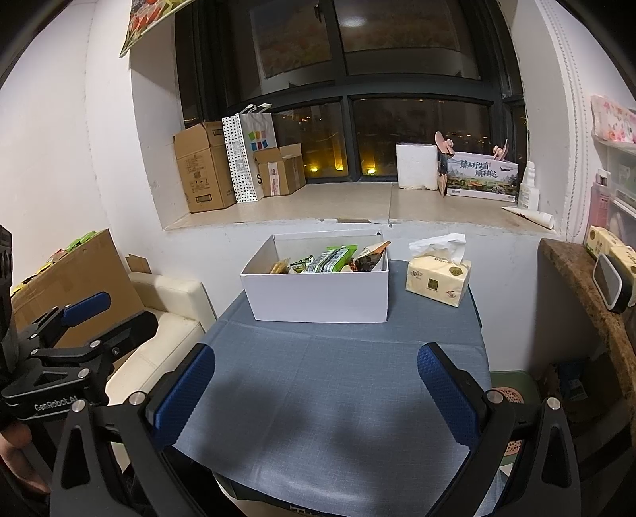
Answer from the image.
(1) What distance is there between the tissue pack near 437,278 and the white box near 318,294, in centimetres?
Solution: 25.4
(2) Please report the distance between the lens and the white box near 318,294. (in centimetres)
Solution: 45.9
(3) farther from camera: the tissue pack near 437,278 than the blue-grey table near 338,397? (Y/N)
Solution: Y
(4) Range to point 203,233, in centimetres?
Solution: 84.0
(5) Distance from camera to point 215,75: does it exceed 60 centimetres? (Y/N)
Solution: Y
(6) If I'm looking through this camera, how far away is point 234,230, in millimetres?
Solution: 784
